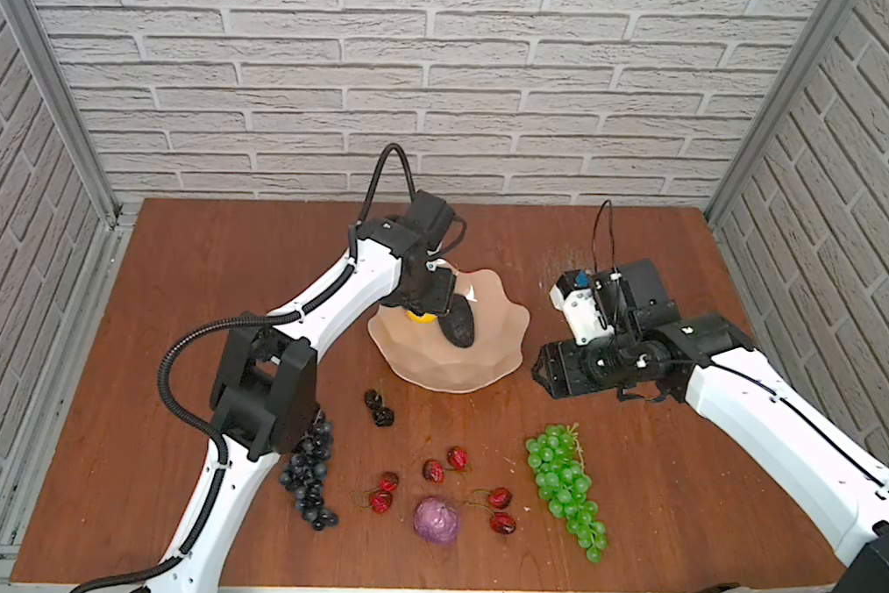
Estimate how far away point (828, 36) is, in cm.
96.8
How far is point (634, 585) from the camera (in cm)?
82.1
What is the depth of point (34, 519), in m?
0.859
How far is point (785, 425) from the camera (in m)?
0.502
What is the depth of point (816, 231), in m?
0.997
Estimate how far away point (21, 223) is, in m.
0.973
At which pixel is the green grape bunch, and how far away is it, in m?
(557, 455), 0.884 m
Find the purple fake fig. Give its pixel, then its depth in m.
(437, 521), 0.819 m
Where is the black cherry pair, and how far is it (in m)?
(381, 417), 0.941 m
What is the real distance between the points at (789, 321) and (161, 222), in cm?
113.9
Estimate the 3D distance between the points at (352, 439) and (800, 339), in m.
0.746
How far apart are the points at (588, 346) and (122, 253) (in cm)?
85.8
